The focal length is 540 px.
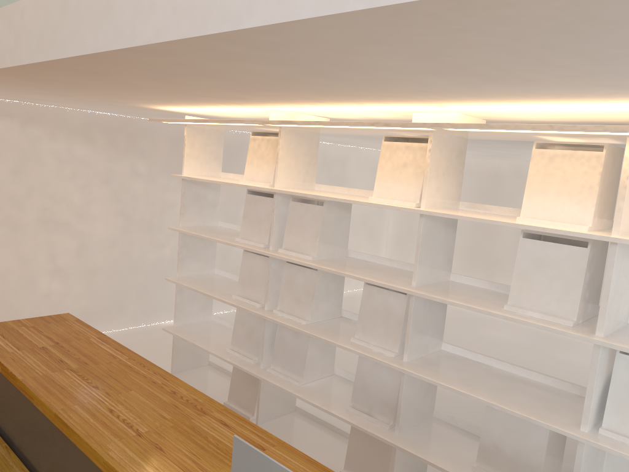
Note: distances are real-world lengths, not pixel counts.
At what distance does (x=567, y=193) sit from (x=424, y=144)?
2.04 feet

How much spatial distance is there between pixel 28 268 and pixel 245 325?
6.64ft

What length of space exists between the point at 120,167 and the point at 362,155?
125 inches

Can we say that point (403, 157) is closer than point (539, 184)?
No

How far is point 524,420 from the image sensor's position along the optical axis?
2.03m

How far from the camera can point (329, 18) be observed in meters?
0.96

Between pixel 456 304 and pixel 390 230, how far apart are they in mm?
5338

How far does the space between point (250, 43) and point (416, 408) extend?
1.83 meters

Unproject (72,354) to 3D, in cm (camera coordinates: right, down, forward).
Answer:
(-111, 54, 249)

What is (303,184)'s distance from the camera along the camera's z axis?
299 centimetres

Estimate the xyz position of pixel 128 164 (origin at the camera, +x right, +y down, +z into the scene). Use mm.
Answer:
(-1553, -598, 4553)

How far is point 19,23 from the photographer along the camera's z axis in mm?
1921

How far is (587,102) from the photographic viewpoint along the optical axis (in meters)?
1.62

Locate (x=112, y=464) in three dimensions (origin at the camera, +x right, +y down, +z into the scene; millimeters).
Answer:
(-615, 697, 1660)

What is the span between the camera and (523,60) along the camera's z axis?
115cm

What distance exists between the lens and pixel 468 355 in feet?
8.02

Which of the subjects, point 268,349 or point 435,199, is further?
point 268,349

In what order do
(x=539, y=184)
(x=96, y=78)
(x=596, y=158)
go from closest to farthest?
1. (x=596, y=158)
2. (x=539, y=184)
3. (x=96, y=78)

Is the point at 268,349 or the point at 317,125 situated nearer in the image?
the point at 317,125

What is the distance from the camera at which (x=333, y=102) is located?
223 cm

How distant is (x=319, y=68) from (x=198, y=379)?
263 centimetres

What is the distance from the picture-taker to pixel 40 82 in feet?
7.99

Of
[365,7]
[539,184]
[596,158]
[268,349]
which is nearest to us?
[365,7]
